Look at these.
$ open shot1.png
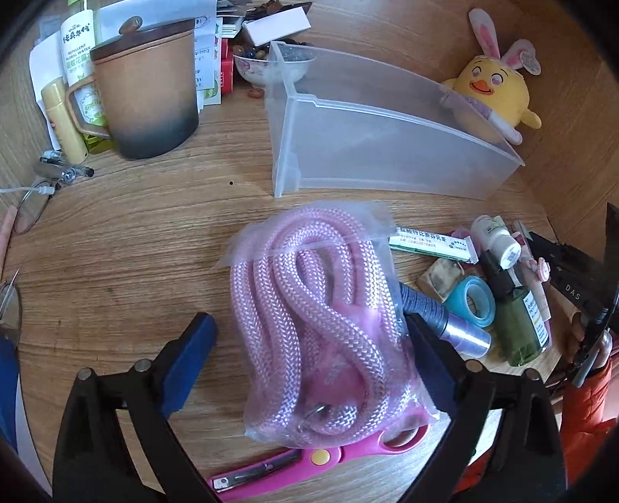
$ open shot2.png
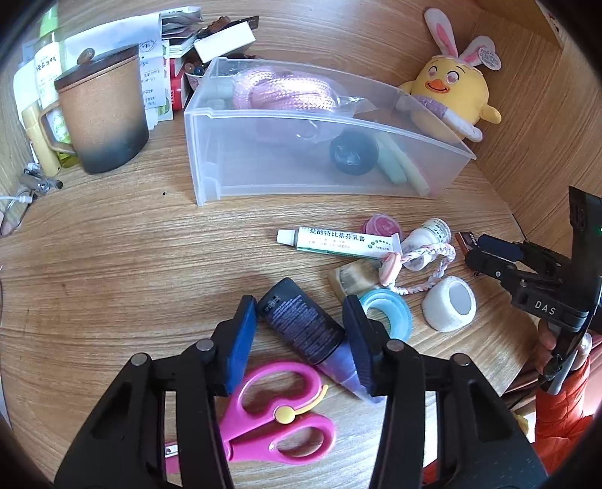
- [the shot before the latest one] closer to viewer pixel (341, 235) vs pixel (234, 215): pixel (341, 235)
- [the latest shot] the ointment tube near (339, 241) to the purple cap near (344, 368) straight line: 0.078 meters
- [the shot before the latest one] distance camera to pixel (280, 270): 0.099 meters
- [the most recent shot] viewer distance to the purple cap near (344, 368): 0.103 meters
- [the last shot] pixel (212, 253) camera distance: 0.144 meters
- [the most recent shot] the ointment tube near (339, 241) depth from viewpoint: 0.147 meters
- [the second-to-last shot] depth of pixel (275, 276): 0.100 meters
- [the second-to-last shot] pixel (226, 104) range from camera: 0.225 meters
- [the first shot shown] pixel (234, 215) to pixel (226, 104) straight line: 0.168 meters
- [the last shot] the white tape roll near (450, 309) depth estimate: 0.126 meters
